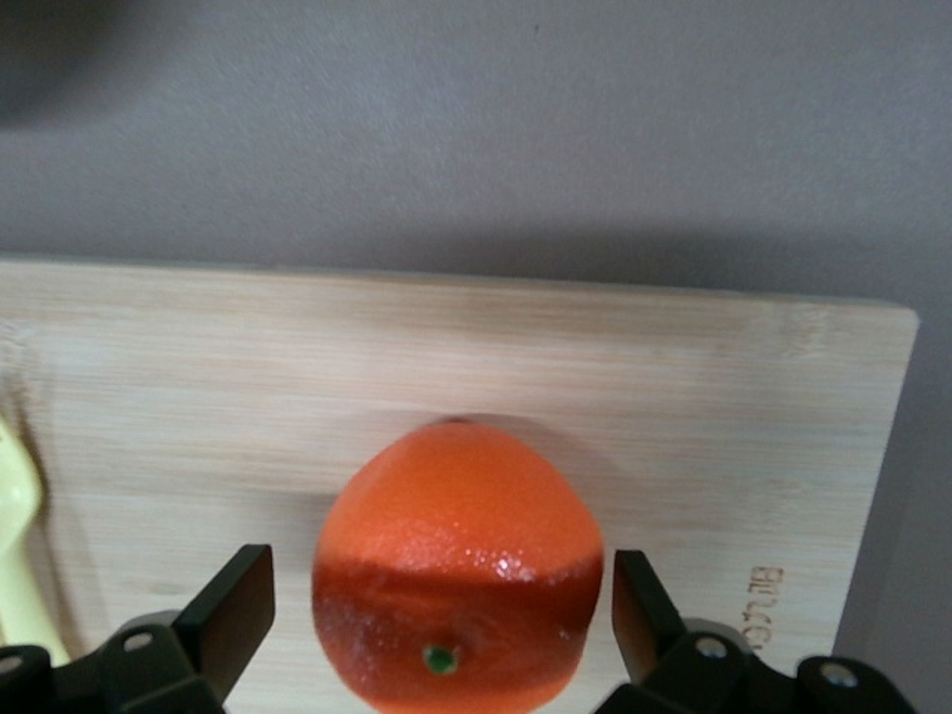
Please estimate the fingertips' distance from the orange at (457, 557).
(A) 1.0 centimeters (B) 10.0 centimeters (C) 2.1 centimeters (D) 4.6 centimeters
(D) 4.6 centimeters
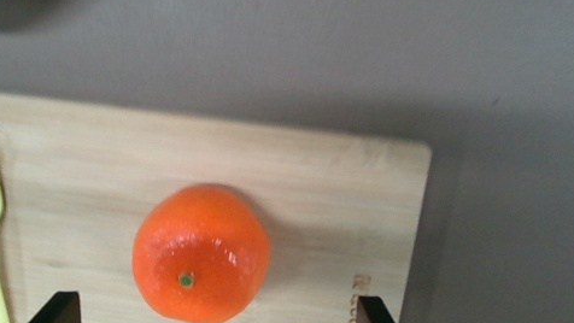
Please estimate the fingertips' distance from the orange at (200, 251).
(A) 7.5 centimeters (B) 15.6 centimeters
(A) 7.5 centimeters
